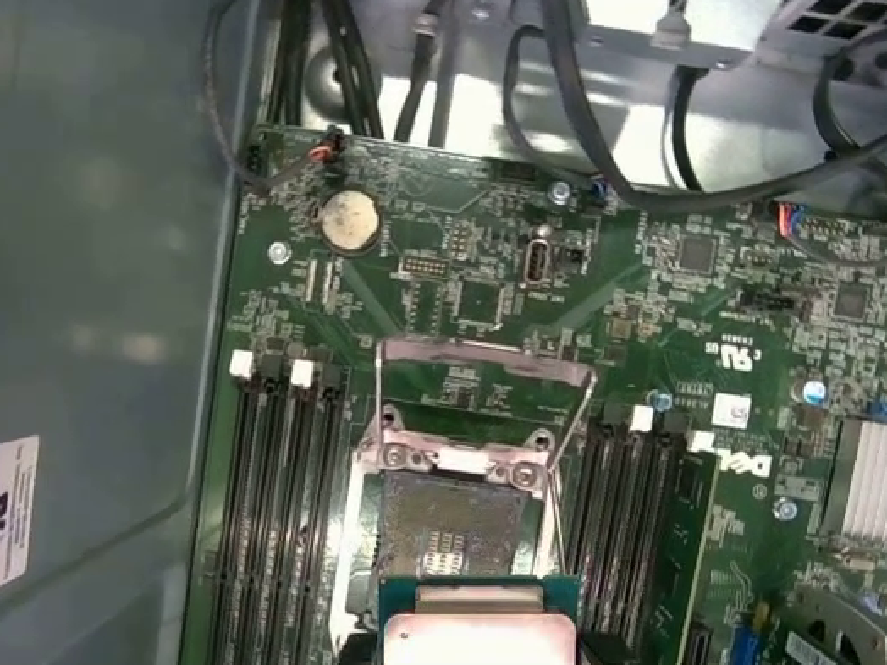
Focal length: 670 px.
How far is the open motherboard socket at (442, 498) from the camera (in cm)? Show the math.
Physical span ≈ 7.7 cm
Edges: (352, 480), (559, 523)
Span in pixels = √((559 − 352)² + (523 − 480)²) = 211 px
Depth = focal length × physical span / span in pixels = 670 × 7.7 / 211 = 24.5 cm
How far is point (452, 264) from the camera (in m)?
0.239
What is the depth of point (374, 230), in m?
0.232
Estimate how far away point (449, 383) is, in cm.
24.2
